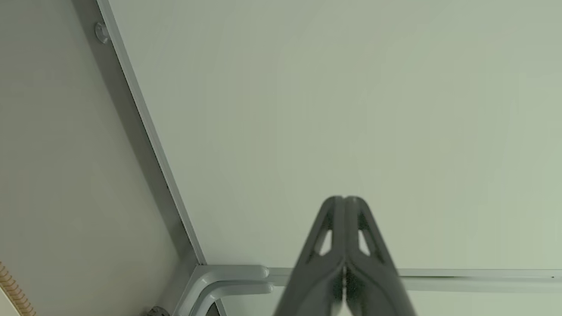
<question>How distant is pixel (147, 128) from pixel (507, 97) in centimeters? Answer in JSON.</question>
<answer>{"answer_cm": 66.1}</answer>
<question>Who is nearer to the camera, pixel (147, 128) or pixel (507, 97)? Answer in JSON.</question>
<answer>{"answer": "pixel (507, 97)"}</answer>
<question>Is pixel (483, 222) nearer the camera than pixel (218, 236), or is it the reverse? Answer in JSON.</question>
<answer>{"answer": "pixel (483, 222)"}</answer>
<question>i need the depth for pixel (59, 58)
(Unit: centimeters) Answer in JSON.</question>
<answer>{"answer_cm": 65.8}</answer>
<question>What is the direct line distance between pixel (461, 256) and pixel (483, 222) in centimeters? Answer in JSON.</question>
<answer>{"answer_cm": 11.0}</answer>
